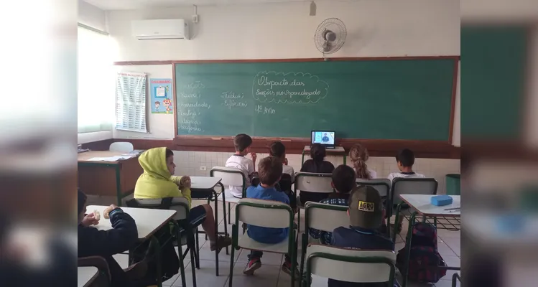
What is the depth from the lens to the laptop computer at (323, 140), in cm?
444.5
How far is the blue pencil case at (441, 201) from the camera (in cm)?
209.0
